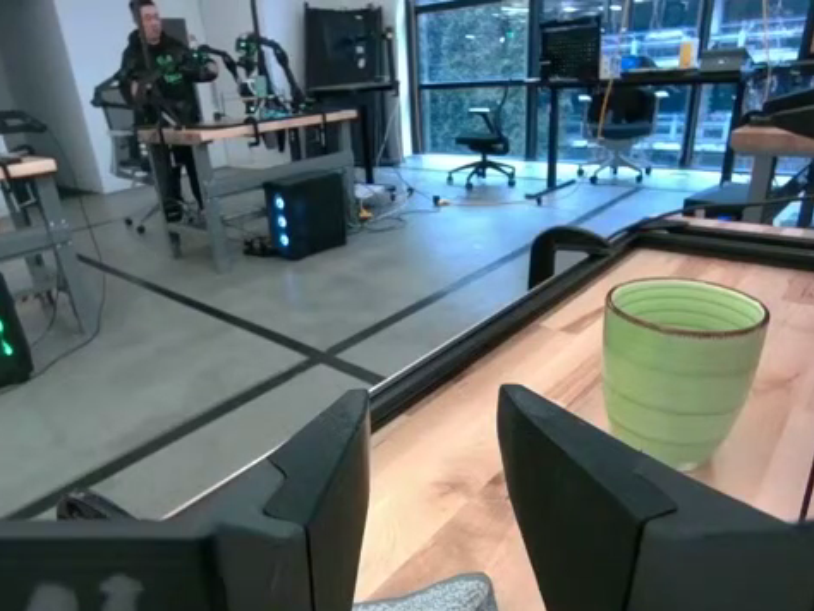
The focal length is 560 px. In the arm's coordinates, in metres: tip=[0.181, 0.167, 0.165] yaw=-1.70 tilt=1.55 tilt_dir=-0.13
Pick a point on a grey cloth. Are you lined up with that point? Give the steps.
Grey cloth: pixel (471, 592)
Spot straight below the gripper: below the image
Gap right in the image ≈ 0.023 m
Gap up in the image ≈ 0.096 m
Image right, in the arm's axes = (cos(yaw), sin(yaw)) = (cos(-1.70), sin(-1.70)) = (-0.129, -0.992)
Image up, in the arm's axes = (-sin(yaw), cos(yaw)) = (0.992, -0.129)
Move = gap right × image right + gap up × image up = 0.023 × (-0.129, -0.992) + 0.096 × (0.992, -0.129) = (0.092, -0.035) m
Target = tip + move = (0.181, 0.167) + (0.092, -0.035) = (0.273, 0.132) m
Length of the move = √(0.092² + (-0.035)²) = 0.098 m
Lined up (within 0.02 m)? 0.098 ≥ 0.02, so no
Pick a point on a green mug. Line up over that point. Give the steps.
Green mug: pixel (689, 393)
Spot straight below the gripper: below the image
Gap right in the image ≈ 0.158 m
Gap up in the image ≈ 0.181 m
Image right, in the arm's axes = (cos(yaw), sin(yaw)) = (cos(-1.70), sin(-1.70)) = (-0.129, -0.992)
Image up, in the arm's axes = (-sin(yaw), cos(yaw)) = (0.992, -0.129)
Move = gap right × image right + gap up × image up = 0.158 × (-0.129, -0.992) + 0.181 × (0.992, -0.129) = (0.159, -0.180) m
Target = tip + move = (0.181, 0.167) + (0.159, -0.180) = (0.340, -0.013) m
Length of the move = √(0.159² + (-0.180)²) = 0.240 m
Already lined up (within 0.02 m)? 0.240 ≥ 0.02, so no
